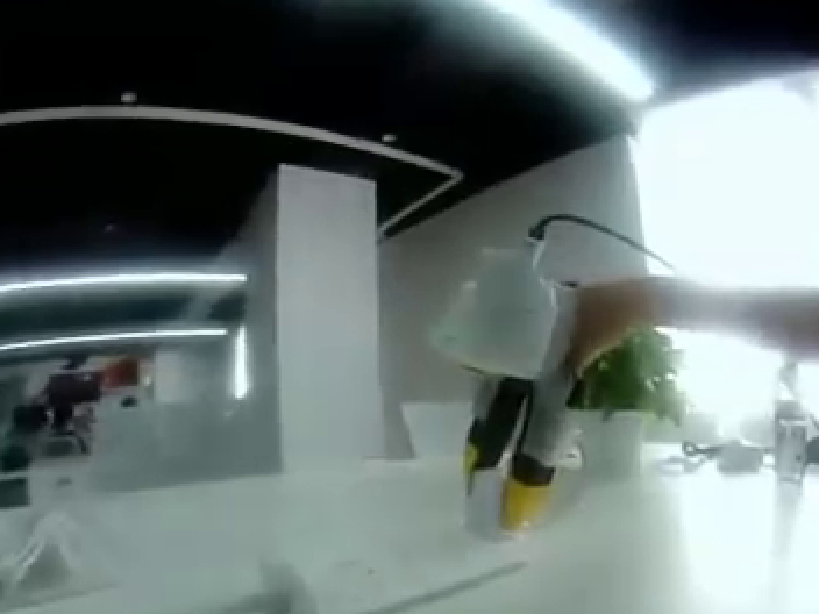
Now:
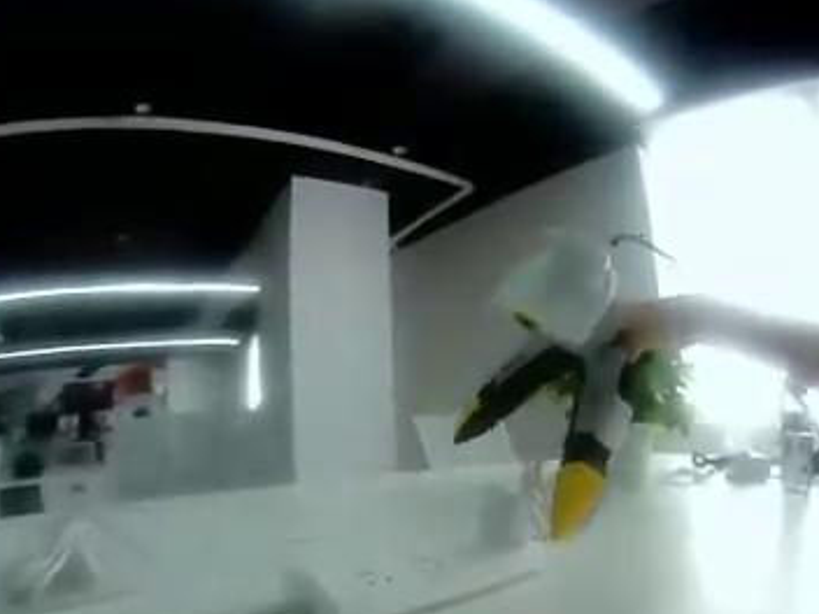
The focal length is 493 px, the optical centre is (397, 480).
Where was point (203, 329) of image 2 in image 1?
[190, 319]
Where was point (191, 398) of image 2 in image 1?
[179, 389]
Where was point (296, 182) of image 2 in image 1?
[283, 171]
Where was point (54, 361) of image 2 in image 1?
[41, 354]
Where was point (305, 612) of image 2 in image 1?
[282, 607]
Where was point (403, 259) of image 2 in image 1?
[390, 248]
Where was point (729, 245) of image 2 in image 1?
[720, 235]
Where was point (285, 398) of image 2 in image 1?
[272, 388]
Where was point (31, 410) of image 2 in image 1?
[18, 403]
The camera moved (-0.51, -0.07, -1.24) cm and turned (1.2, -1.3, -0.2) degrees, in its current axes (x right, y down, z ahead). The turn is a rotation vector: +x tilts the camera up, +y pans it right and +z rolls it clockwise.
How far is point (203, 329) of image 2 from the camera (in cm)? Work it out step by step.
Same point in image 1: (190, 319)
Lens distortion: too large to triangulate
Depth ≈ 406.2 cm
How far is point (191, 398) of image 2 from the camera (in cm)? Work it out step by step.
Same point in image 1: (179, 389)
Lens distortion: too large to triangulate
Depth ≈ 410.2 cm
